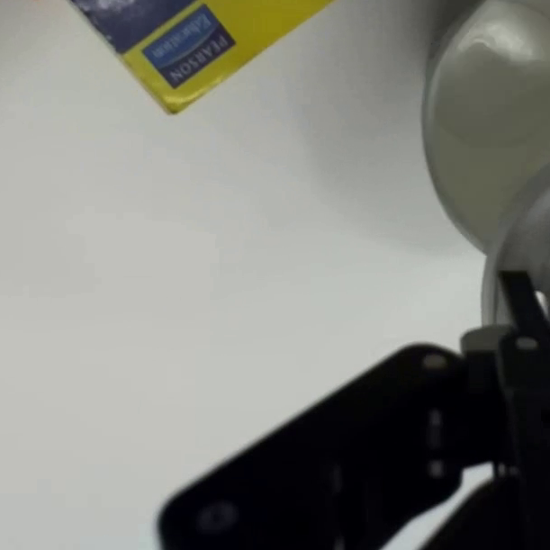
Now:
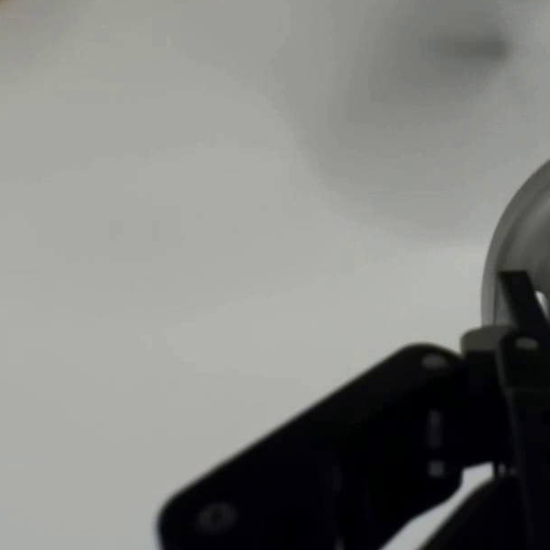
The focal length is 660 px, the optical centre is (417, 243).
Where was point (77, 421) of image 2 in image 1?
out of view
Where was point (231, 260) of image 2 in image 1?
[85, 371]
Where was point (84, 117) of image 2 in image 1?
out of view
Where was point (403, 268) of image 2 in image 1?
[262, 398]
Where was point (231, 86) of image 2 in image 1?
[119, 211]
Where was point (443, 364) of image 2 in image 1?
on the gripper
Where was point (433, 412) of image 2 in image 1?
on the gripper
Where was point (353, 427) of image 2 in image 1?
on the gripper
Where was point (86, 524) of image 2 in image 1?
out of view
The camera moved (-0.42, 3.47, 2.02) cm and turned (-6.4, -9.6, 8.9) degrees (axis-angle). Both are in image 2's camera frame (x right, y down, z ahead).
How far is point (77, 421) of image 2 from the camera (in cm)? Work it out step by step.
In image 1: out of view, so can't triangulate
Estimated depth ≈ 36.0 cm
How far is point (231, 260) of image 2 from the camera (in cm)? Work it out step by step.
In image 1: (85, 371)
Lens distortion: small
Without the rotation = (85, 371) rotated by (6.4, 9.6, -8.9) degrees = (234, 328)
Shift in y = 328 - 260 = 68 px
Pixels from centre = 328 - 243 = 85 px
Depth = (focal length · move down - pixels from centre · move ahead) / shift = (660 · 3.47 - 85 · 2.02) / 68 = (2290.2 - 171.7) / 68 = 2118.5 / 68 = 31.2 cm
